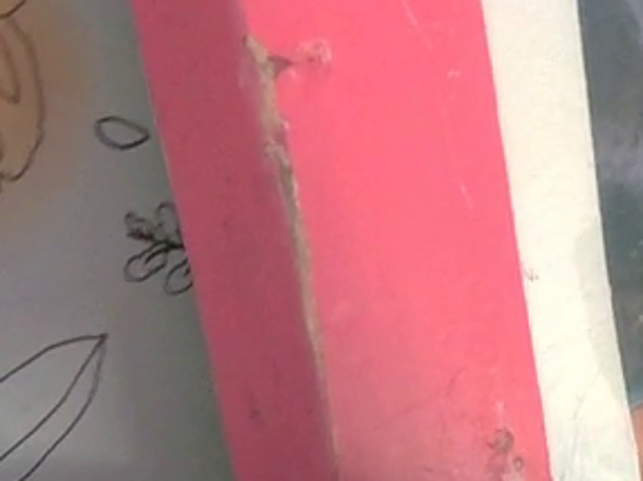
the pink bar at column 350, row 173 z distance from camera (inches) = 2.9
less depth (pixel column 527, row 227 vs pixel column 234, row 171) = pixel column 234, row 171
pixel column 429, row 21 camera distance (inches) = 3.1
depth at pixel column 393, row 363 (inches) = 3.0
estimated depth of pixel column 229, row 157 (inches) = 3.0
camera-to-pixel column 473, row 249 distance (inches) = 3.1
